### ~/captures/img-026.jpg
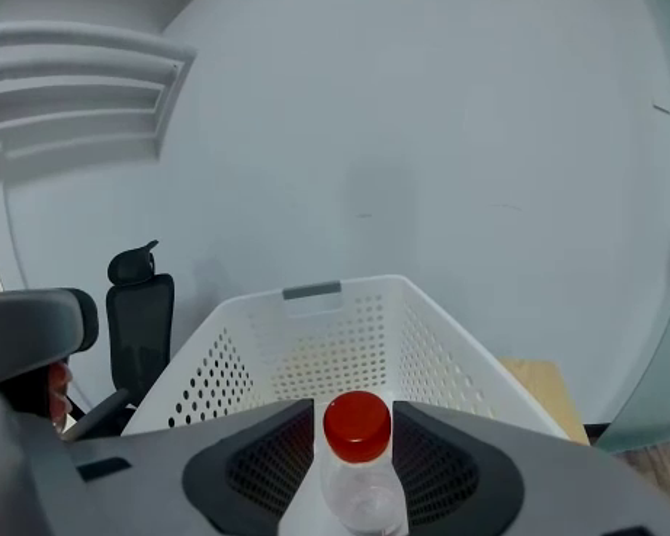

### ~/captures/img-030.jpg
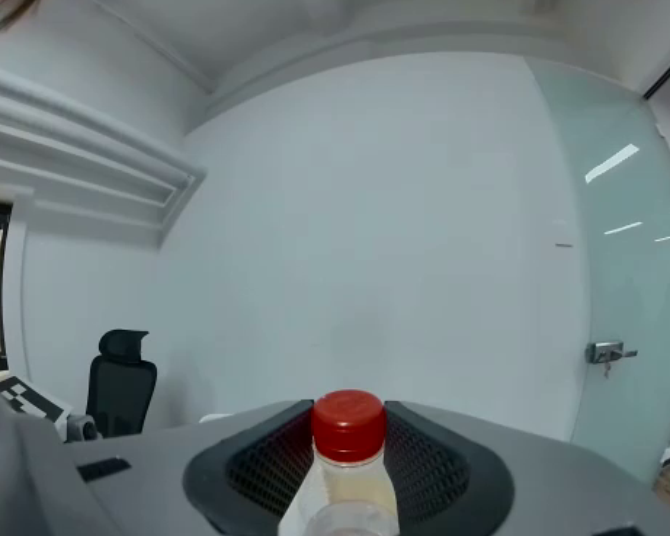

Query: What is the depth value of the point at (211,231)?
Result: 1185 mm
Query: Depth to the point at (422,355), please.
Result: 760 mm
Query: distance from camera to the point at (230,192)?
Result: 1167 mm
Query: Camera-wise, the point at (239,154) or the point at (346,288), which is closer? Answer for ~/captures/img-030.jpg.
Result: the point at (346,288)
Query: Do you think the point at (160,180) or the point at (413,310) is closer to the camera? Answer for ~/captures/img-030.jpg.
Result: the point at (413,310)
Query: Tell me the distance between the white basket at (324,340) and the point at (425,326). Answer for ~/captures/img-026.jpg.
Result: 153 mm
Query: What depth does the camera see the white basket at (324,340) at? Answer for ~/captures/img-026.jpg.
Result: 318 mm
